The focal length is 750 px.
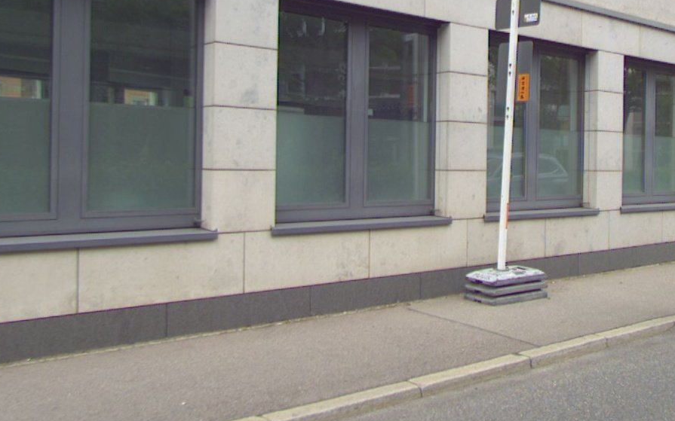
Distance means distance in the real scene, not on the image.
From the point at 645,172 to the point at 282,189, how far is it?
6.03 meters

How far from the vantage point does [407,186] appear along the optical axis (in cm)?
770

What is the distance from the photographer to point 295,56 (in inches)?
427

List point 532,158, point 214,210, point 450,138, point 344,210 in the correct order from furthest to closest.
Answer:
point 532,158
point 450,138
point 344,210
point 214,210

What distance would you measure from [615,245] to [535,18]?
3.20 meters

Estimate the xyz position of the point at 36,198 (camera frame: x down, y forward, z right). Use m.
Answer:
(-0.09, 5.55, -2.15)

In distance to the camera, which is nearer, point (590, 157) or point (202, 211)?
point (202, 211)

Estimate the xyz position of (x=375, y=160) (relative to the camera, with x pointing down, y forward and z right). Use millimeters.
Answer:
(-480, 7459, 390)

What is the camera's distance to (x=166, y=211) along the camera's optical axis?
20.0 ft

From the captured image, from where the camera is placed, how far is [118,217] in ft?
19.3

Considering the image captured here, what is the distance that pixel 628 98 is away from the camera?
10084 mm

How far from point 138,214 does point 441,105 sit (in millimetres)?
3394

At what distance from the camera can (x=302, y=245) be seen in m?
6.68

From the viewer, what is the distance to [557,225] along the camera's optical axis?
8.87 m

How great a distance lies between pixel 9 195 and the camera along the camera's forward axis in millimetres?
5451

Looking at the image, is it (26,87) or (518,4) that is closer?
(26,87)

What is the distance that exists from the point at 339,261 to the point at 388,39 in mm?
4338

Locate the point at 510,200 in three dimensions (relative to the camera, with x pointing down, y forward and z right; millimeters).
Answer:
(-111, 8650, 2034)

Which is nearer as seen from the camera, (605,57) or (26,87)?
(26,87)

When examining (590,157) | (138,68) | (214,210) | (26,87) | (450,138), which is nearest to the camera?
(26,87)

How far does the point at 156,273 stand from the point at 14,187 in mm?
1164

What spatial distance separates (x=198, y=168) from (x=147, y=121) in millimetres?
556

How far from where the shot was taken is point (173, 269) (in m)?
5.99
